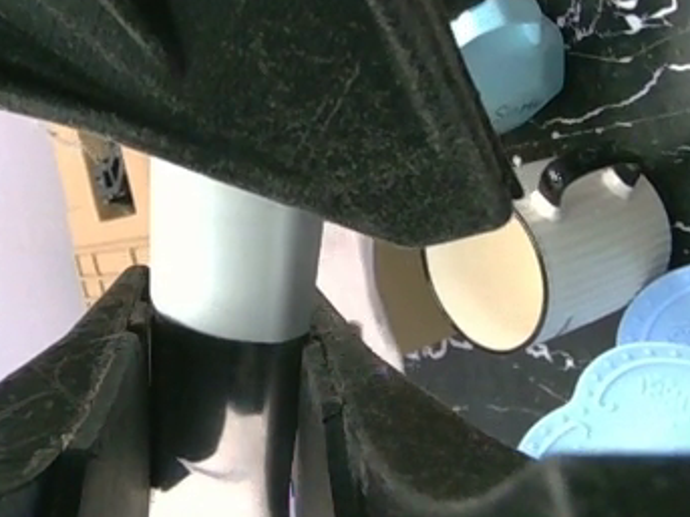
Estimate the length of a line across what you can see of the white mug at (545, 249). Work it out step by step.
True size ≈ 12.1 cm
Edge pixels: (439, 303), (657, 194)
Apparent size = √((657 - 439)² + (303 - 194)²) = 244 px
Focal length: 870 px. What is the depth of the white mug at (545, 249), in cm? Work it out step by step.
Depth = focal length · true size / apparent size = 870 · 12.1 / 244 = 43.1 cm
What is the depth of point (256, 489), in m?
0.122
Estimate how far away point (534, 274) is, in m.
0.398
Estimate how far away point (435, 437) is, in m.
0.078
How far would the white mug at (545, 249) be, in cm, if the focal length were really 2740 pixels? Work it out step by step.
Depth = focal length · true size / apparent size = 2740 · 12.1 / 244 = 135.9 cm
